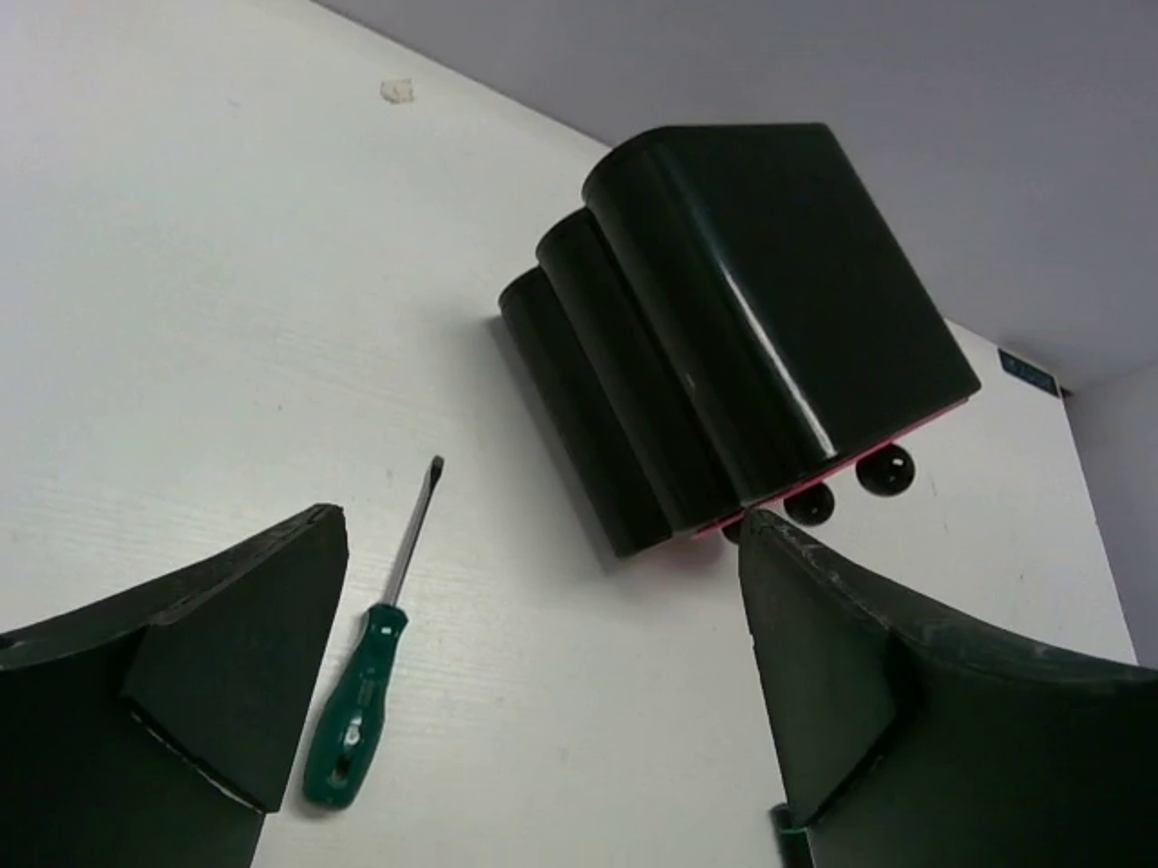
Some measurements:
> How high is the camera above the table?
about 0.392 m
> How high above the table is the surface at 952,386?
about 0.185 m
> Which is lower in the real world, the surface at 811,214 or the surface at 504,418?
the surface at 504,418
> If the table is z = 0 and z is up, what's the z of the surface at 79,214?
about 0.000 m
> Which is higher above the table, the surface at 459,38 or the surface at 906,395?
the surface at 906,395
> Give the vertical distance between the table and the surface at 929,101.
about 0.171 m
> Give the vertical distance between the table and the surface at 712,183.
about 0.183 m
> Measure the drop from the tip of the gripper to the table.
about 0.263 m
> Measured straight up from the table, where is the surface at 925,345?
about 0.185 m
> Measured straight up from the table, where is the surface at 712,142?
about 0.185 m
